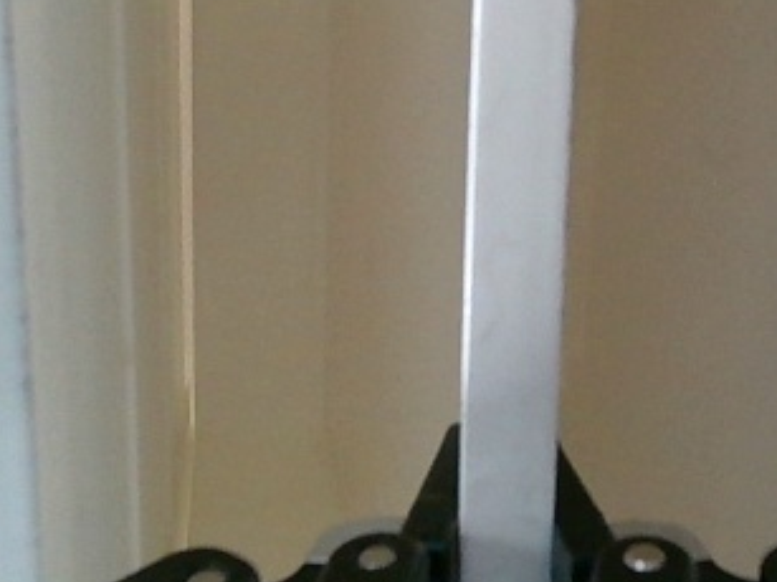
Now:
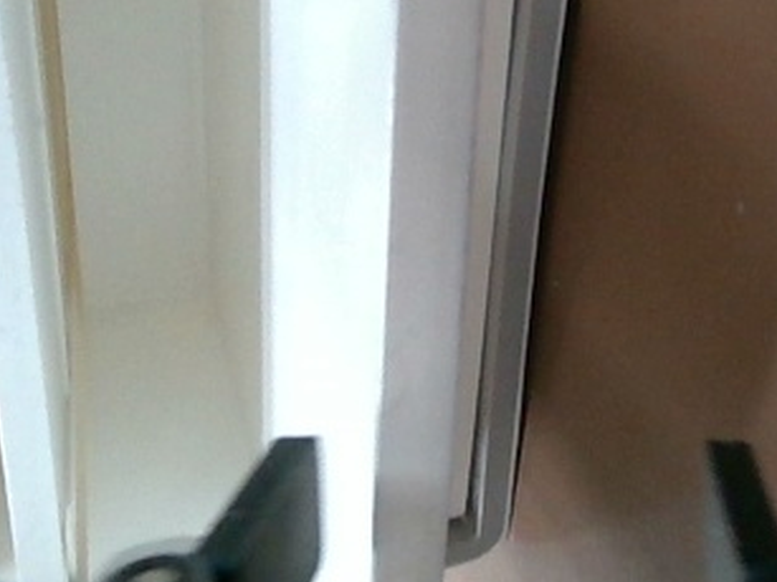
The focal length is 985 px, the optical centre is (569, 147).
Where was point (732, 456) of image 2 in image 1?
on the gripper
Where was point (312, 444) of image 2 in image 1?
moved
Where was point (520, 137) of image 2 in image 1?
out of view
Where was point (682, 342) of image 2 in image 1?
out of view
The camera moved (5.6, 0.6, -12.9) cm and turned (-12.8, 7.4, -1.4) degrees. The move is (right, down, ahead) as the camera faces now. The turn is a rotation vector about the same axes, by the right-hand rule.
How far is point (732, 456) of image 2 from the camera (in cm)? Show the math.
In image 1: it moves with the camera, so can't triangulate
Depth by eye ~ 15.0 cm
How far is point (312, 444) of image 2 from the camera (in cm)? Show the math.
In image 1: it moved, so can't triangulate
Depth by eye ~ 15.9 cm
